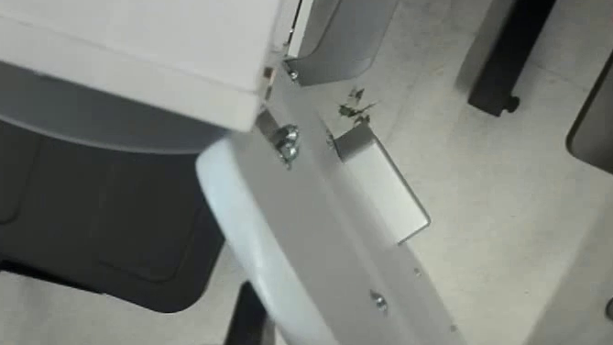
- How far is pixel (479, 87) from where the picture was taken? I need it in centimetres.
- The depth of pixel (479, 87) is 134.7 cm.
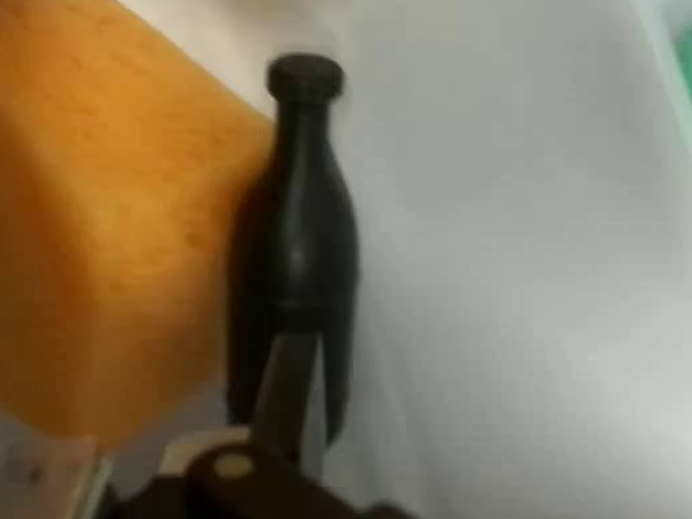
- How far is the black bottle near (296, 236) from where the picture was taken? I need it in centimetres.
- The depth of the black bottle near (296, 236) is 23.0 cm.
